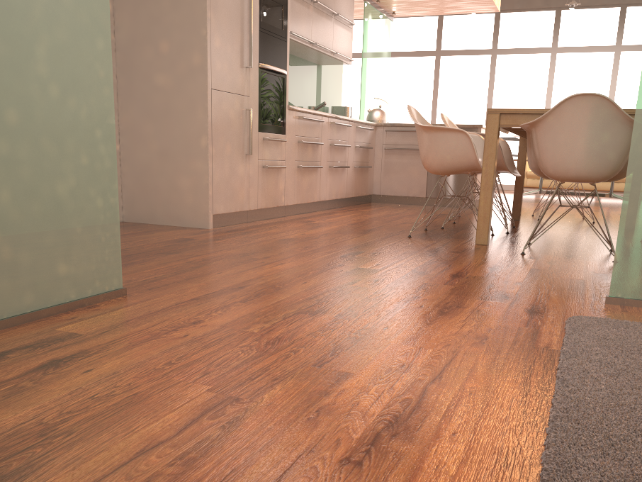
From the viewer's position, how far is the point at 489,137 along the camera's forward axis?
383cm

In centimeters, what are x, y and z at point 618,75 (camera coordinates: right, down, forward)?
(505, -278, 1092)

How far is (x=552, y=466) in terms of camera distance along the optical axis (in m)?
0.99

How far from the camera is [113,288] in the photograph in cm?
216

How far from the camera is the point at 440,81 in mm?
12079

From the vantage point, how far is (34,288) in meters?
1.84

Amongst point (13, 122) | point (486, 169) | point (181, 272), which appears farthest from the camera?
point (486, 169)

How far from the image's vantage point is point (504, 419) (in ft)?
3.98

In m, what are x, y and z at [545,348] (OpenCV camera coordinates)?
(0.63, 0.30, 1.72)

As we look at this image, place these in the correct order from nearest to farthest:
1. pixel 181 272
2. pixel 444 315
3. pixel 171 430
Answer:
1. pixel 171 430
2. pixel 444 315
3. pixel 181 272

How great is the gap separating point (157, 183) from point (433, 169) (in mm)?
1872

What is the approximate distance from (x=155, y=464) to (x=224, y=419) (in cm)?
21

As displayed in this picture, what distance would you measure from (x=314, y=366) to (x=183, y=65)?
3167 mm

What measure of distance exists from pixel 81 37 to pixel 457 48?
10.8 metres

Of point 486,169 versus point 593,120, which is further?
point 486,169

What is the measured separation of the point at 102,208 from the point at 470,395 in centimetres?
136

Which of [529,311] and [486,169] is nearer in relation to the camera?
[529,311]

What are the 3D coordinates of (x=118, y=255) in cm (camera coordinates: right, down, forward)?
(-70, 5, 218)

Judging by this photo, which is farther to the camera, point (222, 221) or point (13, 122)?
point (222, 221)

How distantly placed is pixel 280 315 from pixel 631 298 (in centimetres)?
131

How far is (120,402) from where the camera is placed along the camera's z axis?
125cm

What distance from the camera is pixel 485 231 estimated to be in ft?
12.8

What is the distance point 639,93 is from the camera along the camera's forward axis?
223 cm
